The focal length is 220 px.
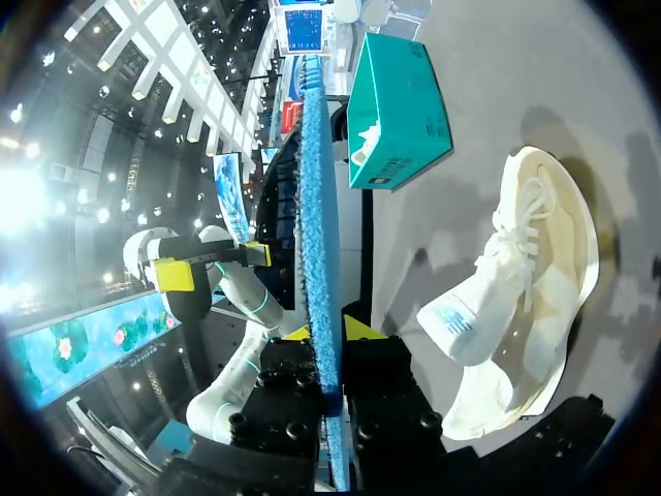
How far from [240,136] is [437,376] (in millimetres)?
8196

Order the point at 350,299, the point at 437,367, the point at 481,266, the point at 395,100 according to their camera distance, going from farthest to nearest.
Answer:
the point at 350,299 > the point at 437,367 > the point at 395,100 > the point at 481,266

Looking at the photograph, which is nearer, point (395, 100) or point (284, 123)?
point (395, 100)

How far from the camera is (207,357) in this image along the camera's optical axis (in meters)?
5.622

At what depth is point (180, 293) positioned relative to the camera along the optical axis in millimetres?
208

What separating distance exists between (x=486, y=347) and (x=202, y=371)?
8.053 metres

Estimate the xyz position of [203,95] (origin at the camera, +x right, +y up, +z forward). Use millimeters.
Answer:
(-4281, 4650, 5063)

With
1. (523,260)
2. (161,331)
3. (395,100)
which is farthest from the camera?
(161,331)

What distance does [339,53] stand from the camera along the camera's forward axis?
15.147 ft

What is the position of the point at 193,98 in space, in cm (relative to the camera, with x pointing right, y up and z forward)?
(-437.4, 430.8, 468.2)

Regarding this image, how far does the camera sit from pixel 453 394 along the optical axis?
0.910 feet

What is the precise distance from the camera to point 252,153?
6.742 m

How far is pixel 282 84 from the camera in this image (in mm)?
6374

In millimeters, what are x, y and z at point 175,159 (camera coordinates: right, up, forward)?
(-4572, 2238, 4733)

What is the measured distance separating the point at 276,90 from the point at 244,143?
2378 millimetres

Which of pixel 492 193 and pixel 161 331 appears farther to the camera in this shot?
pixel 161 331

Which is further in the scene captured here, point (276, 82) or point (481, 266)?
point (276, 82)

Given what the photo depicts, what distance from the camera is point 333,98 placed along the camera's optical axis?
2745 mm

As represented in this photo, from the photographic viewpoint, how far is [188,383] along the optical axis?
4.458 metres

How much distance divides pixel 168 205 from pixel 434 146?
6.526 meters

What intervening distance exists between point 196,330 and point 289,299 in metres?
5.283

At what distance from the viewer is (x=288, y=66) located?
20.207ft

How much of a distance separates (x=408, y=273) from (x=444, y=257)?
0.188 meters
